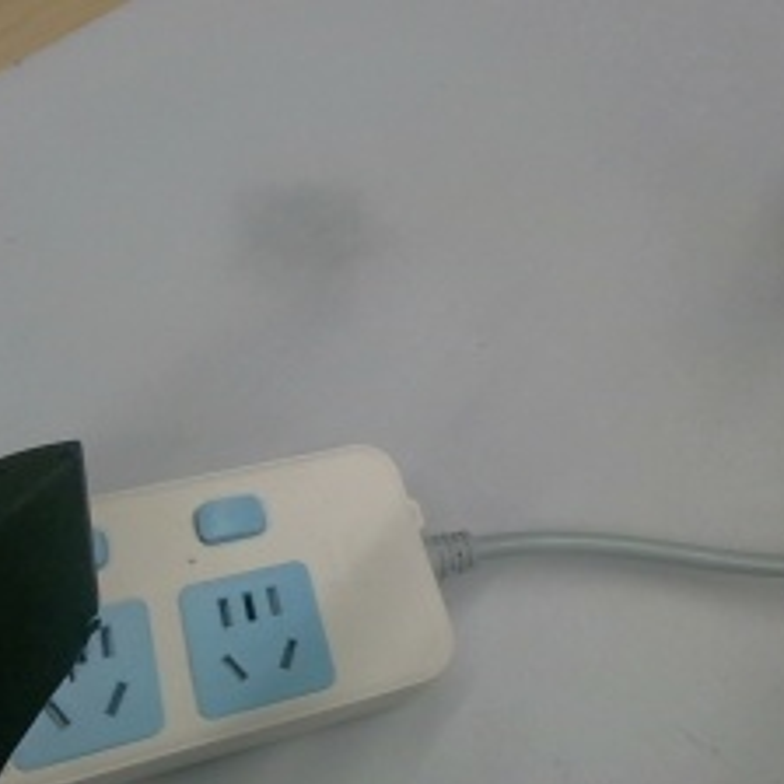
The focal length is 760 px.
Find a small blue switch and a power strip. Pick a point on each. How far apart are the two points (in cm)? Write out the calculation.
Small blue switch: at (229, 516), depth ≈ 20.7 cm
Power strip: at (274, 628), depth ≈ 19.4 cm
Offset in the image plane ≈ 3.1 cm
Depth offset = 20.7 - 19.4 = 1.3 cm
Distance = √(offset in the image plane² + depth offset²) = √(3.1² + 1.3²) = 3.4 cm
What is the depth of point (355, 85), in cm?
35.2
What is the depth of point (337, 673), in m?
0.190
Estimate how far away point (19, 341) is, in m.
0.263
